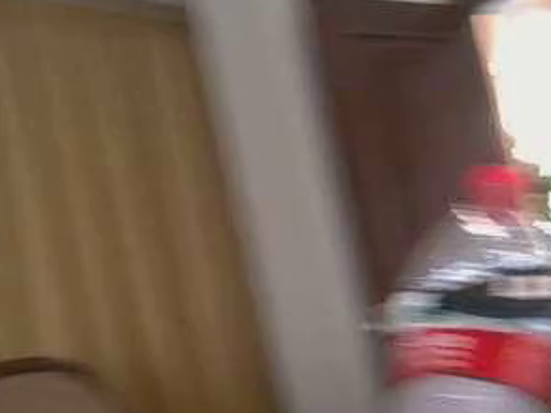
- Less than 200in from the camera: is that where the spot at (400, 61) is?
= yes
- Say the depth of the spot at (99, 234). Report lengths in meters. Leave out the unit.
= 2.415
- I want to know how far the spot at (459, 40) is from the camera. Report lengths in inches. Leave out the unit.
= 103.1
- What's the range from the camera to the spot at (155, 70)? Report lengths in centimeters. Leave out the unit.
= 275.1
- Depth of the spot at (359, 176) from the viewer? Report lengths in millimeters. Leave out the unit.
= 2254
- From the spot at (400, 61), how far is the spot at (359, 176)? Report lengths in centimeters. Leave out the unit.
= 45.9
